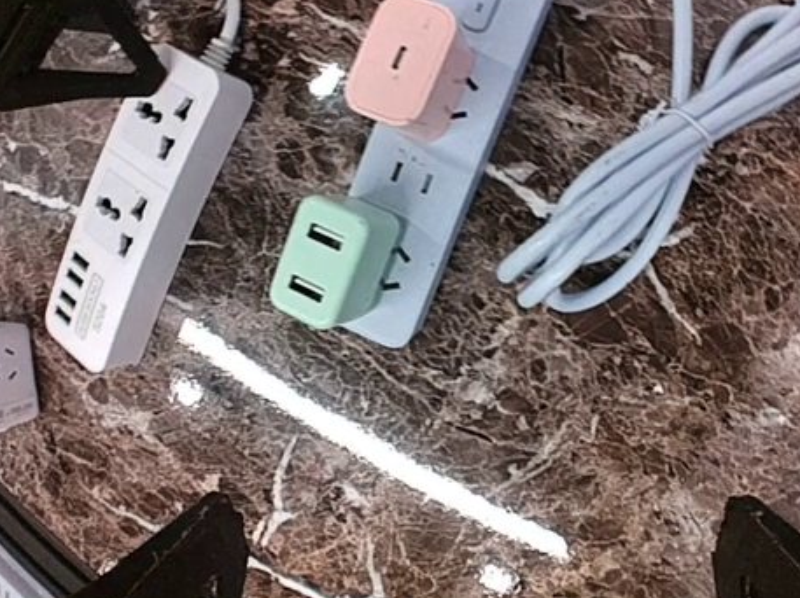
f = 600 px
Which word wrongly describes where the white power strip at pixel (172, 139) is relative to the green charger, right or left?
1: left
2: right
2: right
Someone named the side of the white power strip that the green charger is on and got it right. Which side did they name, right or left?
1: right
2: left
1: right
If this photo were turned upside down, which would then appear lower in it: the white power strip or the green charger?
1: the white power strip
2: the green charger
1: the white power strip
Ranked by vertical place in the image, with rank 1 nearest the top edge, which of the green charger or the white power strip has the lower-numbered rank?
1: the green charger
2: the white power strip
2: the white power strip
